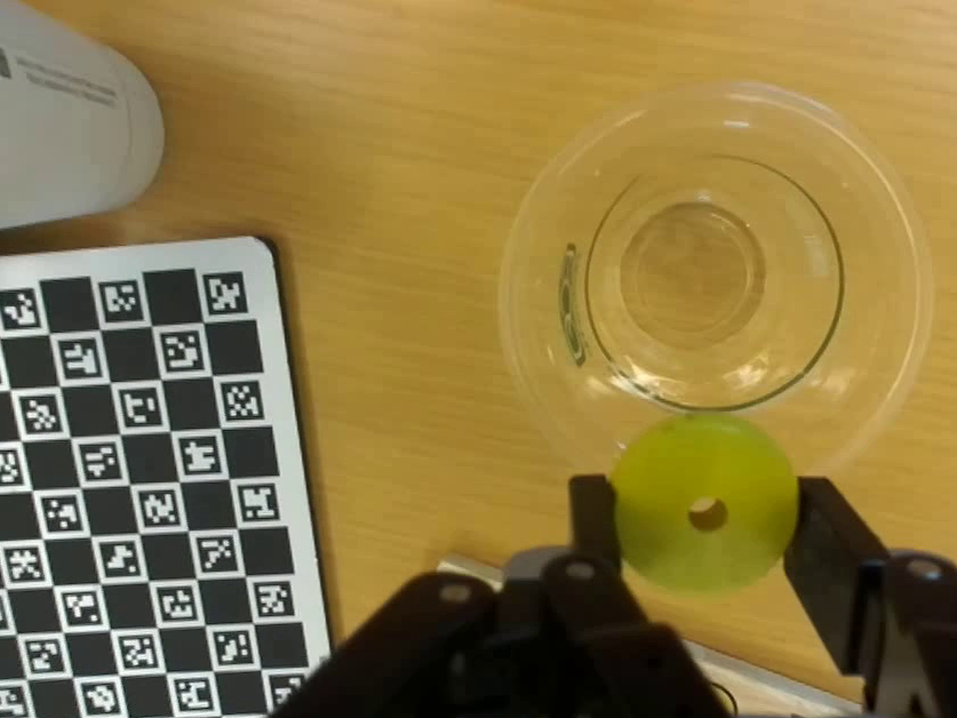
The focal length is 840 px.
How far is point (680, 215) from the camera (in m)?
0.285
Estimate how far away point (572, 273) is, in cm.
29.4
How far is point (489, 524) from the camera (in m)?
0.321
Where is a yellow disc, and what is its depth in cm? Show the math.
Location: (706, 475)
Opposite edges: (693, 415), (721, 592)
Apparent span = √((721 − 693)² + (592 − 415)²) = 179 px
Physical span ≈ 3.5 cm
Depth = focal length × physical span ÷ apparent span = 840 × 3.5 ÷ 179 = 16.4 cm
